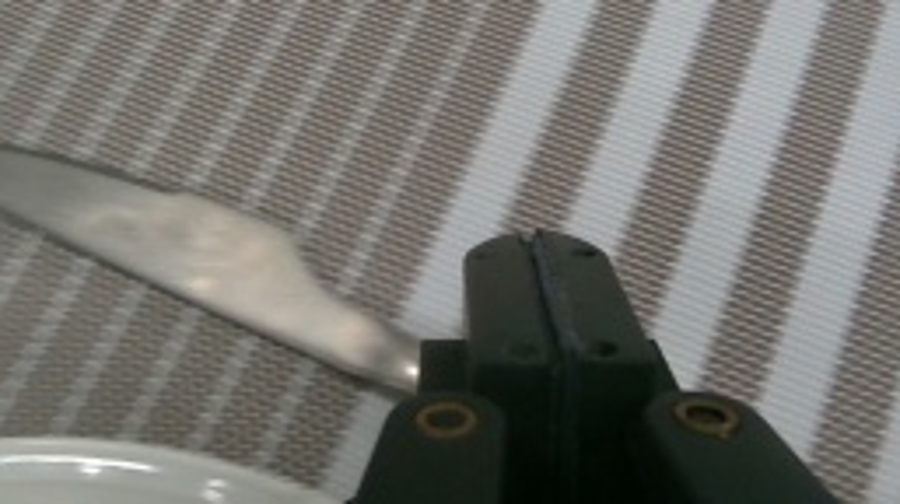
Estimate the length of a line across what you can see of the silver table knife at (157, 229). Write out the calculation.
Real span: about 1.8 cm
Opposite edges: (137, 275), (174, 192)
Span in the image = sqrt((174 - 137)^2 + (275 - 192)^2) = 91 px
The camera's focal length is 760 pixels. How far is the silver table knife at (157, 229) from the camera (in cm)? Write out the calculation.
Depth = focal length * real span / span in the image = 760 * 1.8 / 91 = 15.0 cm
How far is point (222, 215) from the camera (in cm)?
15.4
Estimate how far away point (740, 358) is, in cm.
14.2
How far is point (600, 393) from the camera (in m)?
0.079
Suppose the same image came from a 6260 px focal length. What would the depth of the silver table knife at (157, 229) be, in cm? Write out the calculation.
Depth = focal length * real span / span in the image = 6260 * 1.8 / 91 = 123.8 cm
